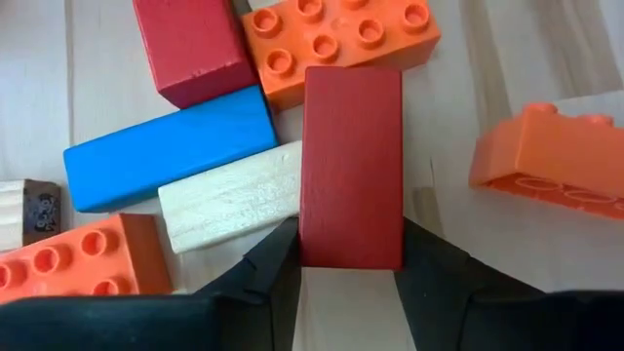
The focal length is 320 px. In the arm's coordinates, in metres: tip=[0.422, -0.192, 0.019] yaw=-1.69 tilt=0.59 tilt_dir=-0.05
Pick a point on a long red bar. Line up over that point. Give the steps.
Long red bar: pixel (352, 155)
Where the gripper would land: (344, 233)
Error right in the picture ~ 0.002 m
Error up in the picture ~ 0.019 m
Picture right, in the arm's axes = (cos(yaw), sin(yaw)) = (cos(-1.69), sin(-1.69)) = (-0.119, -0.993)
Picture up, in the arm's axes = (-sin(yaw), cos(yaw)) = (0.993, -0.119)
Move = error right * picture right + error up * picture up = 0.002 * (-0.119, -0.993) + 0.019 * (0.993, -0.119) = (0.019, -0.004) m
New position = tip + move = (0.422, -0.192) + (0.019, -0.004) = (0.441, -0.196) m
Length of the move = sqrt(0.019**2 + (-0.004)**2) = 0.019 m
Already lined up (within 0.02 m)? 0.019 < 0.02, so yes
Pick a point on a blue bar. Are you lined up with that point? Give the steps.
Blue bar: pixel (172, 151)
Where the gripper would land: (344, 233)
Error right in the picture ~ -0.058 m
Error up in the picture ~ 0.026 m
Picture right, in the arm's axes = (cos(yaw), sin(yaw)) = (cos(-1.69), sin(-1.69)) = (-0.119, -0.993)
Picture up, in the arm's axes = (-sin(yaw), cos(yaw)) = (0.993, -0.119)
Move = error right * picture right + error up * picture up = -0.058 * (-0.119, -0.993) + 0.026 * (0.993, -0.119) = (0.033, 0.054) m
New position = tip + move = (0.422, -0.192) + (0.033, 0.054) = (0.455, -0.138) m
Length of the move = sqrt(0.033**2 + 0.054**2) = 0.063 m
Lined up (within 0.02 m)? 0.063 >= 0.02, so no
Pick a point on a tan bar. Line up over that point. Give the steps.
Tan bar: pixel (229, 195)
Where the gripper would land: (344, 233)
Error right in the picture ~ -0.038 m
Error up in the picture ~ 0.012 m
Picture right, in the arm's axes = (cos(yaw), sin(yaw)) = (cos(-1.69), sin(-1.69)) = (-0.119, -0.993)
Picture up, in the arm's axes = (-sin(yaw), cos(yaw)) = (0.993, -0.119)
Move = error right * picture right + error up * picture up = -0.038 * (-0.119, -0.993) + 0.012 * (0.993, -0.119) = (0.016, 0.036) m
New position = tip + move = (0.422, -0.192) + (0.016, 0.036) = (0.438, -0.156) m
Length of the move = sqrt(0.016**2 + 0.036**2) = 0.039 m
Already lined up (within 0.02 m)? 0.039 >= 0.02, so no
